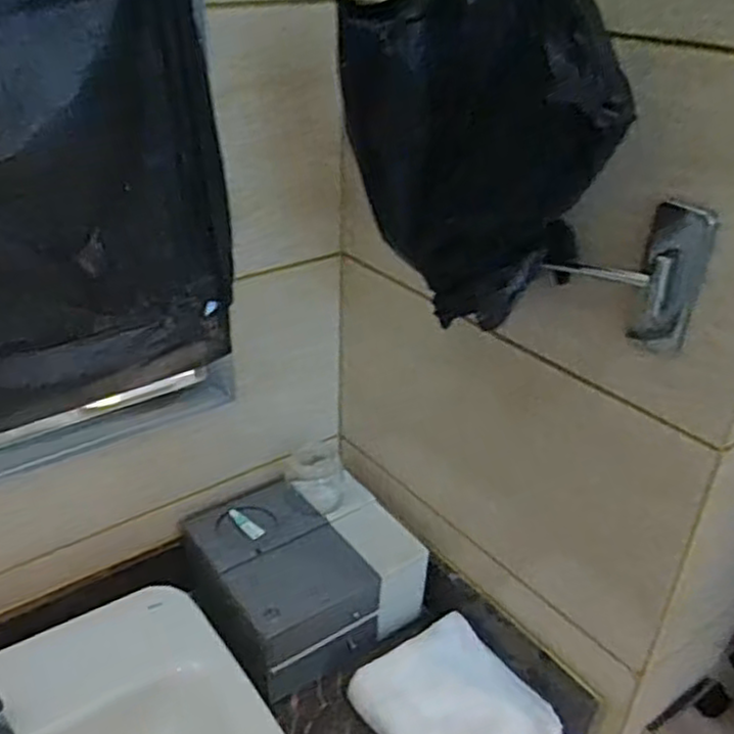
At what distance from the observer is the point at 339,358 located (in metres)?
1.104

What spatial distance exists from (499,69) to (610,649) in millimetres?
619

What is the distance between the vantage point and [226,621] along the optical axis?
985 mm

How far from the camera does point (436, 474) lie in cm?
100.4

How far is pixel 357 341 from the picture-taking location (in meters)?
1.049

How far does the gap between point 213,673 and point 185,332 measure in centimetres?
40.1

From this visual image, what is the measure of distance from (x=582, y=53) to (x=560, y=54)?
15mm

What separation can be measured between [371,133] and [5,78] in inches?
12.62

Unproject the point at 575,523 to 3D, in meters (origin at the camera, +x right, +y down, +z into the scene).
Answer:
(0.230, 0.175, 0.818)

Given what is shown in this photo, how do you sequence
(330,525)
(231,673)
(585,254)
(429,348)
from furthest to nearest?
(330,525) > (429,348) > (231,673) > (585,254)

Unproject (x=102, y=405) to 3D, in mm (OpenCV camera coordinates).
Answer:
(-324, 48, 901)

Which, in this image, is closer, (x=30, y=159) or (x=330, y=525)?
(x=30, y=159)

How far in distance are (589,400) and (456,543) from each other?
33.6cm

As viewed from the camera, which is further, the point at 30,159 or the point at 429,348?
the point at 429,348

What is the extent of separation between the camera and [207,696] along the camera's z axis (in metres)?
0.827

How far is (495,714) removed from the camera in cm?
91.6

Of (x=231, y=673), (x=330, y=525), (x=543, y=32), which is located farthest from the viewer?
(x=330, y=525)

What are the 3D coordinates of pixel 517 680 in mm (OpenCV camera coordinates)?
(194, 404, 938)

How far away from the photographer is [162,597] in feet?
3.055

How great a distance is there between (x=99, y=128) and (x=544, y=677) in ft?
2.654

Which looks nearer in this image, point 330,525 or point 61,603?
point 61,603

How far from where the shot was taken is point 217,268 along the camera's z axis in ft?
2.799

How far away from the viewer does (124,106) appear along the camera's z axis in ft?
2.346
